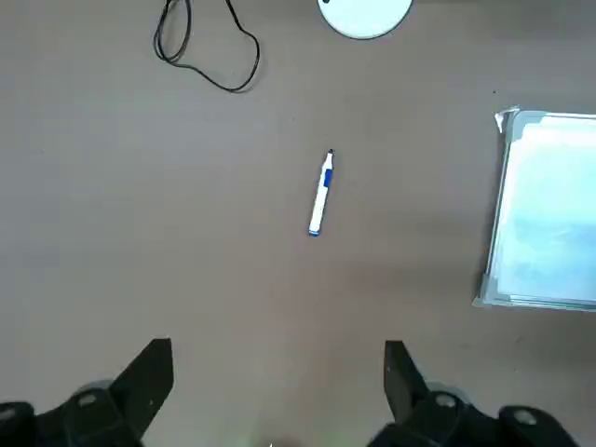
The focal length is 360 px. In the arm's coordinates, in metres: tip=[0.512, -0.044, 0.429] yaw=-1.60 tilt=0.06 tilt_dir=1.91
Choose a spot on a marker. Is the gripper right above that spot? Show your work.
Marker: at (328, 165)
Spot straight below the gripper: (314, 221)
Gap right in the picture ≈ 0.021 m
Gap up in the picture ≈ 0.087 m
Picture right, in the arm's axes = (cos(yaw), sin(yaw)) = (cos(-1.60), sin(-1.60)) = (-0.029, -1.000)
Picture up, in the arm's axes = (-sin(yaw), cos(yaw)) = (1.000, -0.029)
Move = gap right · picture right + gap up · picture up = 0.021 · (-0.029, -1.000) + 0.087 · (1.000, -0.029) = (0.086, -0.024) m
Target = tip + move = (0.512, -0.044) + (0.086, -0.024) = (0.598, -0.068) m
Length of the move = √(0.086² + (-0.024)²) = 0.089 m
Lined up (within 0.02 m)? 0.089 ≥ 0.02, so no
